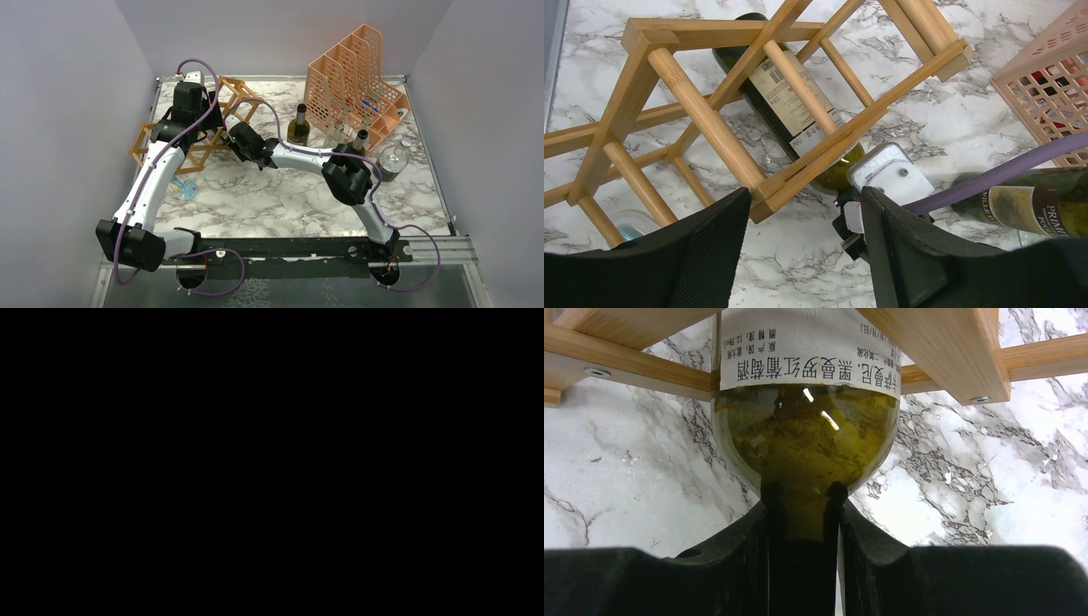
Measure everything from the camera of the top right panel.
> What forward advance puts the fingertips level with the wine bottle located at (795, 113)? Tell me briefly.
13.1 centimeters along the approach axis.
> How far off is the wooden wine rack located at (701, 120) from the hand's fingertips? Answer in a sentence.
Distance is 7.0 centimeters.
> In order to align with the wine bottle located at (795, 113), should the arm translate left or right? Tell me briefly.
left
